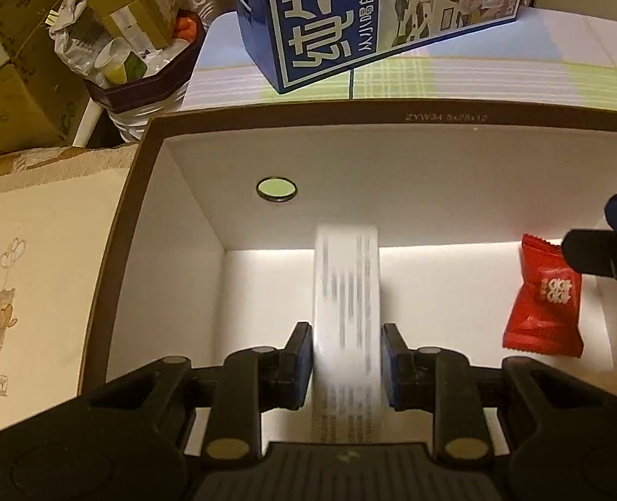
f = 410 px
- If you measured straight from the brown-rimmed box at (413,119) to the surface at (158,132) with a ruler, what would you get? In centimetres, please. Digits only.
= 10.3
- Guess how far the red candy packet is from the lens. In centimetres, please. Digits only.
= 19.2
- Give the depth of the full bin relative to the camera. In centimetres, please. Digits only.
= 72.2
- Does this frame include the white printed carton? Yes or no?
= Yes
